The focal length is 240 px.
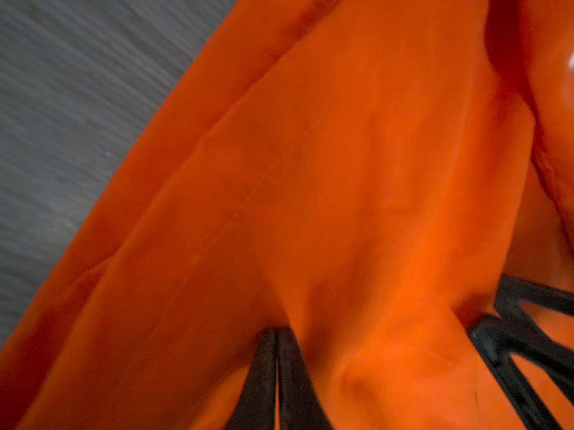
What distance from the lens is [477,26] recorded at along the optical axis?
0.278 feet

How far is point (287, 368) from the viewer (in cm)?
7.3

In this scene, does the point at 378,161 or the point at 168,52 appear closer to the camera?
the point at 168,52

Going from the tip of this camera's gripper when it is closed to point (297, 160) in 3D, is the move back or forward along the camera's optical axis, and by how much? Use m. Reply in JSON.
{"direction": "back", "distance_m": 0.018}

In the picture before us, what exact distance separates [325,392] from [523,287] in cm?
10.0

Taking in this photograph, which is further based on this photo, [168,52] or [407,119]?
[407,119]

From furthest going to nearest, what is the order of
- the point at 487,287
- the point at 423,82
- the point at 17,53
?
the point at 487,287 > the point at 423,82 > the point at 17,53

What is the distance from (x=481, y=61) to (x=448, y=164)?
3.6 cm

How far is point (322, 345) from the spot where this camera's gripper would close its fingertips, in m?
0.020

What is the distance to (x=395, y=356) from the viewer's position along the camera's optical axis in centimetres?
11.5

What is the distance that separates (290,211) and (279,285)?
25 millimetres

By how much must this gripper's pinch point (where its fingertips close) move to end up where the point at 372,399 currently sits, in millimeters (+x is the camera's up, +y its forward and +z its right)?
(-30, 18, 44)

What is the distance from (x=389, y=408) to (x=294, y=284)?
3.23 inches

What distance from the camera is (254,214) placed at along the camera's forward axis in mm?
76

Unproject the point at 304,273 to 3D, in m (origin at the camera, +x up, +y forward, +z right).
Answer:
(-0.020, 0.088, 0.006)

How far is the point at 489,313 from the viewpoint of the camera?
113mm

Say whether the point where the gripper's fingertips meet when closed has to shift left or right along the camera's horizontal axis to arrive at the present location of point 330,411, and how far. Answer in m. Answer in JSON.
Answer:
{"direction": "right", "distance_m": 0.024}

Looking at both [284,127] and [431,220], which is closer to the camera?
[284,127]

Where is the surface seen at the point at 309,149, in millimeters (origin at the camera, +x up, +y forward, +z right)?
(20, 78, 7)

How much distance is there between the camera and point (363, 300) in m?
0.098

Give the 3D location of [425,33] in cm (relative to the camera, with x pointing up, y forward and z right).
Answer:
(5.6, 8.0, 4.5)

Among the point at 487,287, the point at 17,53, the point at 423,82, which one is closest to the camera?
the point at 17,53

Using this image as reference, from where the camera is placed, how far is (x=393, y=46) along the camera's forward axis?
0.077m

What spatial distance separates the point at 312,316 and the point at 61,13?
107 mm

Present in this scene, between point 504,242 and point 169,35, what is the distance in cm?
14.7

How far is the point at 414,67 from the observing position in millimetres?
82

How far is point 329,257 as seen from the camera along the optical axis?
90mm
